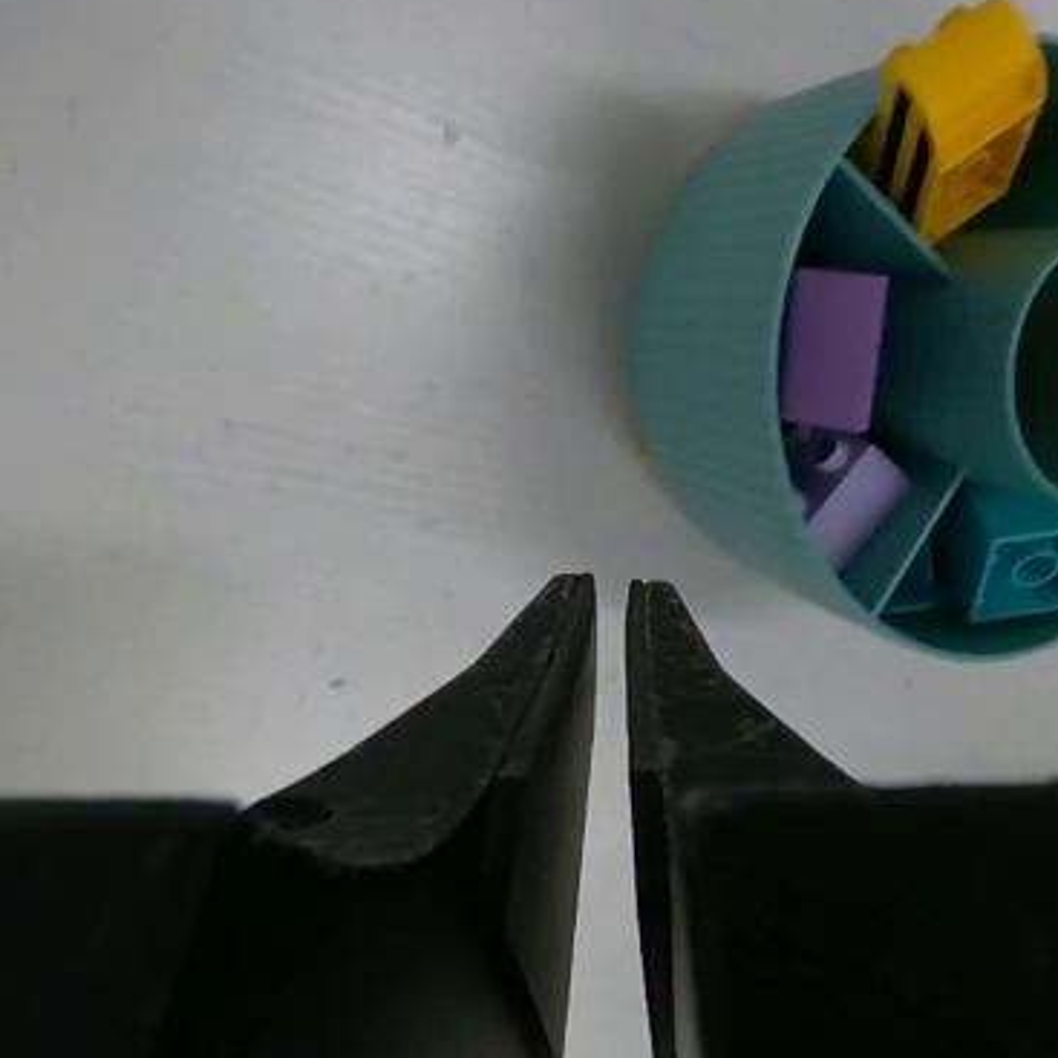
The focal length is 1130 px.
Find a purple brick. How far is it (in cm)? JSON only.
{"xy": [828, 332], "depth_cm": 23.1}
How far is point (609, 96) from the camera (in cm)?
31.0
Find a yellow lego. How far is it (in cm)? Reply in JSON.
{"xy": [964, 90], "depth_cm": 22.9}
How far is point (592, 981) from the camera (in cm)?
35.3
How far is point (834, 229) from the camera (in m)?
0.258
